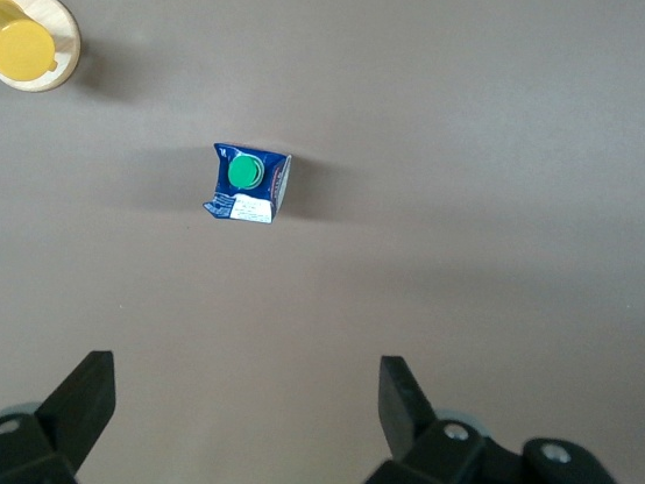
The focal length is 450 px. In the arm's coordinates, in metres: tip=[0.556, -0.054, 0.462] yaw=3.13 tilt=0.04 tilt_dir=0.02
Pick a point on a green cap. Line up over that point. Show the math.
Green cap: pixel (245, 169)
Going straight down, the gripper lands at: (283, 224)
Offset right in the picture ≈ -0.029 m
Offset up in the picture ≈ 0.077 m
Picture right, in the arm's axes = (cos(yaw), sin(yaw)) = (cos(3.13), sin(3.13)) = (-1.000, 0.012)
Picture up, in the arm's axes = (-sin(yaw), cos(yaw)) = (-0.012, -1.000)
Move = offset right × picture right + offset up × picture up = -0.029 × (-1.000, 0.012) + 0.077 × (-0.012, -1.000) = (0.028, -0.077) m
New position = tip + move = (0.556, -0.054) + (0.028, -0.077) = (0.584, -0.131) m
Distance to move = √(0.028² + (-0.077)²) = 0.082 m
Already lined up (within 0.02 m)? 0.082 ≥ 0.02, so no
